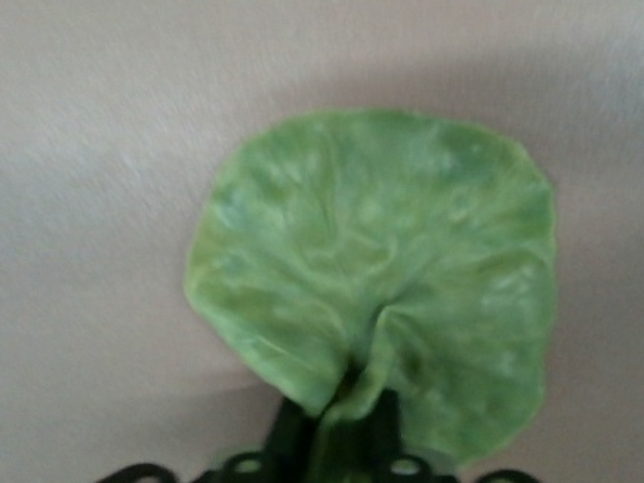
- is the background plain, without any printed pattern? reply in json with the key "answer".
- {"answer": "yes"}
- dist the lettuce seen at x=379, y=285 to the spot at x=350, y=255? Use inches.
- 0.4 inches or so.
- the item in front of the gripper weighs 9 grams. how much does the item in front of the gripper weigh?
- it weighs 9 grams.
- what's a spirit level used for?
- it's used to check whether a surface is perfectly horizontal or vertical.
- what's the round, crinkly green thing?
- a leaf, looks like lettuce
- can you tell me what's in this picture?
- a black gripper at the bottom edge is by a wrinkled green leaf, in front of a plain pinkish-beige surface.
